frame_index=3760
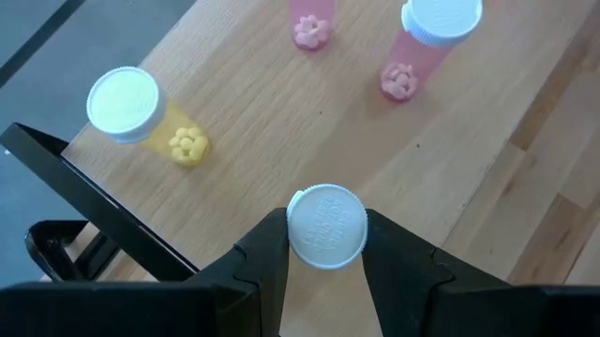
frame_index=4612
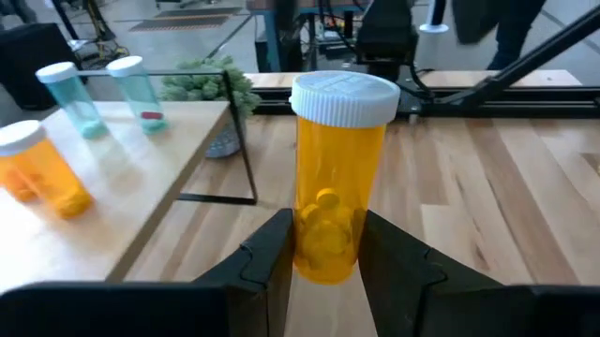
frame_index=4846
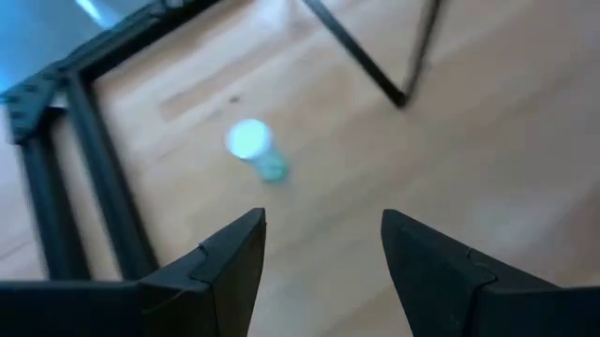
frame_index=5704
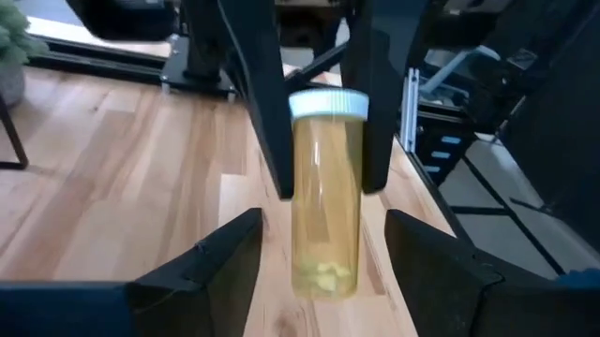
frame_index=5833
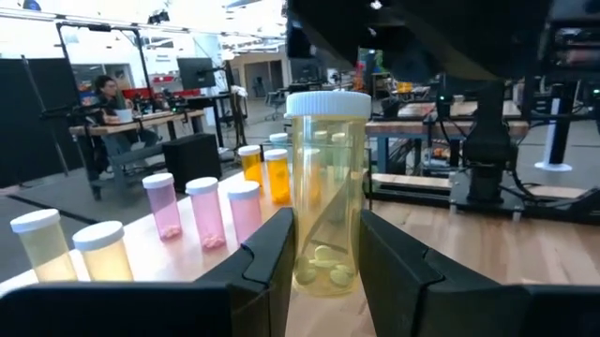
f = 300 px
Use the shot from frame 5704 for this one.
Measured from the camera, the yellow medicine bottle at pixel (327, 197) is 3.7 inches away.
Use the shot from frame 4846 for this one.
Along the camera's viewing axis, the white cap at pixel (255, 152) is 7.1 inches out.
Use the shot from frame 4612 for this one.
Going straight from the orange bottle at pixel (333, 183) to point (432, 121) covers 18.7 inches.
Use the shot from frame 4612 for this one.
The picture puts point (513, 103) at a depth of 19.0 inches.
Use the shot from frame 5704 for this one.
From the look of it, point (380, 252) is 14.1 inches from the camera.
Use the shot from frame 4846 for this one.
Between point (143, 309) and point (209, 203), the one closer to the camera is point (143, 309).
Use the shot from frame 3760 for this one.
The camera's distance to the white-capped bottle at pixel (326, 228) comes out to 3.6 inches.
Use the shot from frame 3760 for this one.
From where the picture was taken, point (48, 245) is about 10.8 inches away.
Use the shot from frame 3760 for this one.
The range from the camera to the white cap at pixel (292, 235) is 3.6 inches.
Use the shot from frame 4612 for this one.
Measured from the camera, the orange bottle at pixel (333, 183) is 3.2 inches away.
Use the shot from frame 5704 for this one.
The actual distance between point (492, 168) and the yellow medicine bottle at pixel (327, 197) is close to 101.8 inches.
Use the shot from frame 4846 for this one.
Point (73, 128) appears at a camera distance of 10.9 inches.
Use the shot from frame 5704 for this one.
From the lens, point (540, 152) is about 82.9 inches away.
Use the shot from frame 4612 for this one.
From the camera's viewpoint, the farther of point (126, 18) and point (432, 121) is point (126, 18).
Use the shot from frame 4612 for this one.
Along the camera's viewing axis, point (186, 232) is 14.7 inches out.
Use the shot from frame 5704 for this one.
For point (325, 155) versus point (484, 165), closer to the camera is point (325, 155).
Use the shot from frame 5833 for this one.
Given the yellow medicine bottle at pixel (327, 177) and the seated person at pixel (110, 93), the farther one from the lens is the seated person.
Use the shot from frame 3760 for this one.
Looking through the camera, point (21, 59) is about 50.8 inches away.
